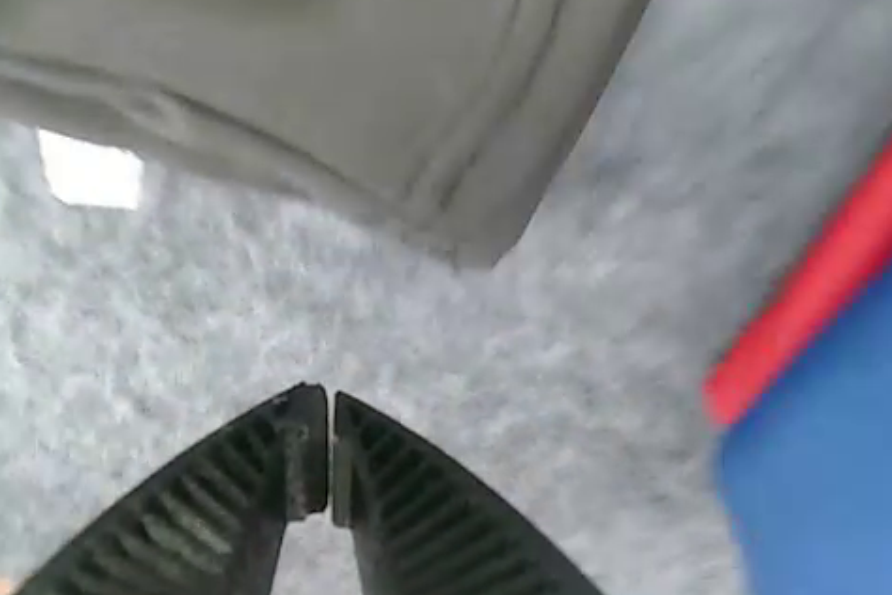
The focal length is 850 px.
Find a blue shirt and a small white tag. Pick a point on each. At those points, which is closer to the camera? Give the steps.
Blue shirt: pixel (879, 501), depth ≈ 13.2 cm
Small white tag: pixel (91, 168), depth ≈ 17.1 cm
Compare the depths: 13.2 < 17.1
Closer to the camera: blue shirt
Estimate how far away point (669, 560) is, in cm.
21.5
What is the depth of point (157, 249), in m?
0.179
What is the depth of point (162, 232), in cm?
17.7
